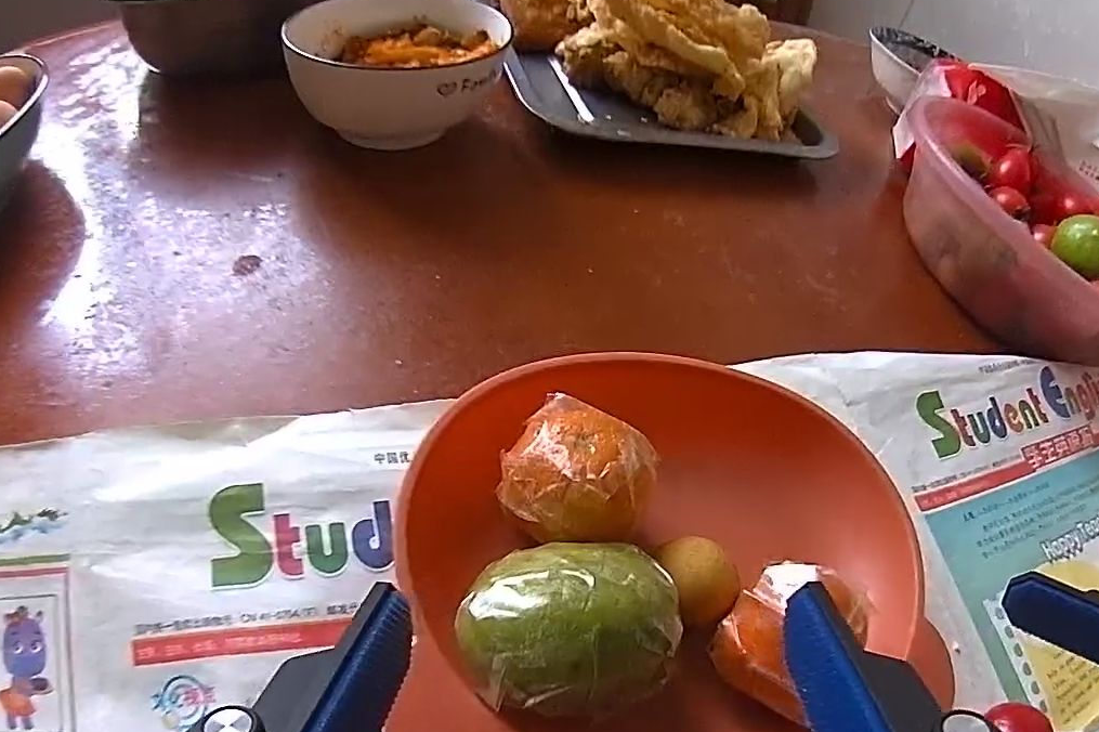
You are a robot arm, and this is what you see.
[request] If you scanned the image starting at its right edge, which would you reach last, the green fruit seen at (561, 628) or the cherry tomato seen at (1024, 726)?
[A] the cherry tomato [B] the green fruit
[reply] B
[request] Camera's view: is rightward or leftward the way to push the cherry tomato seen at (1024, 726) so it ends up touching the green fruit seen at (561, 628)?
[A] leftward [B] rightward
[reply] A
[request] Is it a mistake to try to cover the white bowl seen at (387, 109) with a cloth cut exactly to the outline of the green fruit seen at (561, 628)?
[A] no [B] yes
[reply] B
